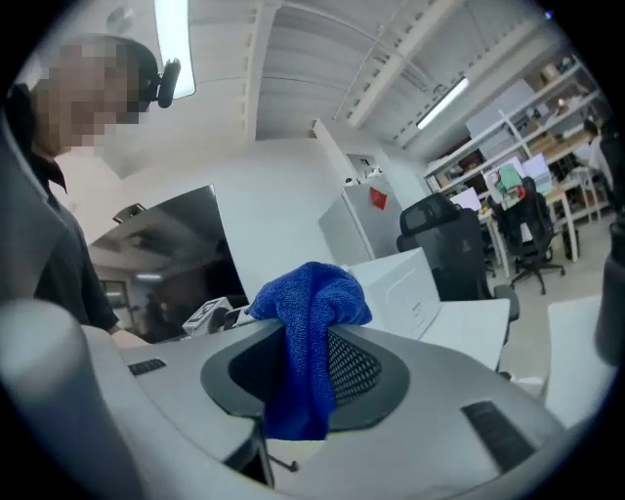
Along the viewing direction, how far away is the cloth @ (306, 341)?
(A) 6cm
(B) 18cm
(C) 13cm
(D) 9cm
-> (D) 9cm
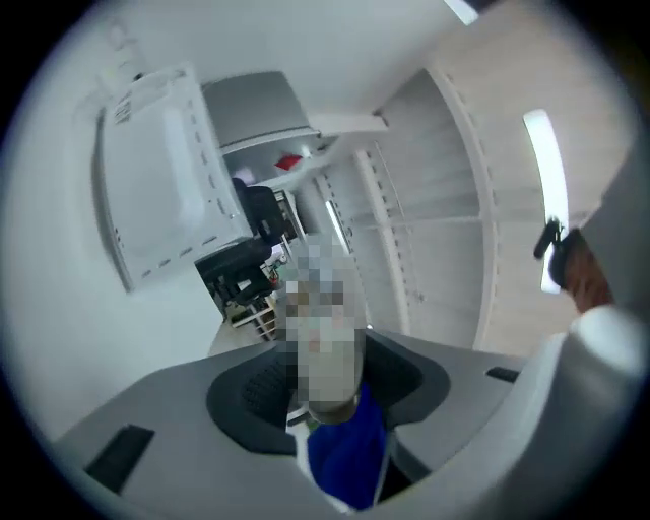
Along the viewing direction, how far away is point (266, 298)?
(A) 220cm
(B) 151cm
(C) 321cm
(D) 104cm
-> (A) 220cm
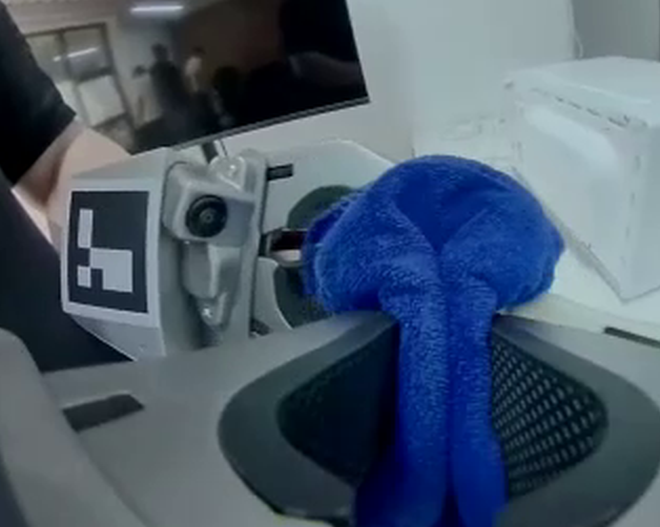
Along the viewing direction, how far away is the dark monitor @ (186, 1)?
(A) 57cm
(B) 92cm
(C) 22cm
(D) 35cm
-> (A) 57cm
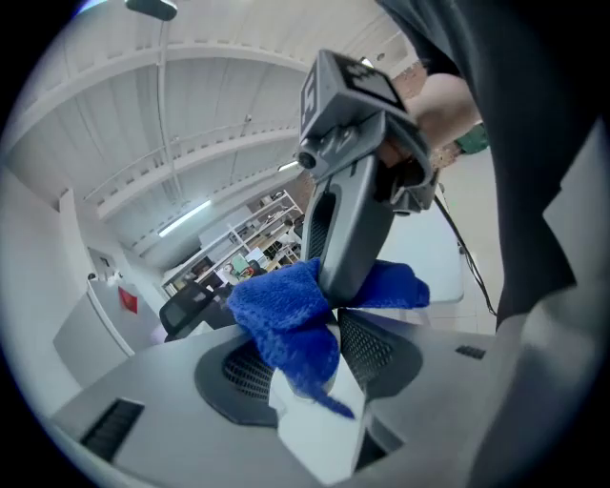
Along the viewing direction, how far away is point (346, 229)?
(A) 43cm
(B) 20cm
(C) 92cm
(D) 9cm
-> (D) 9cm
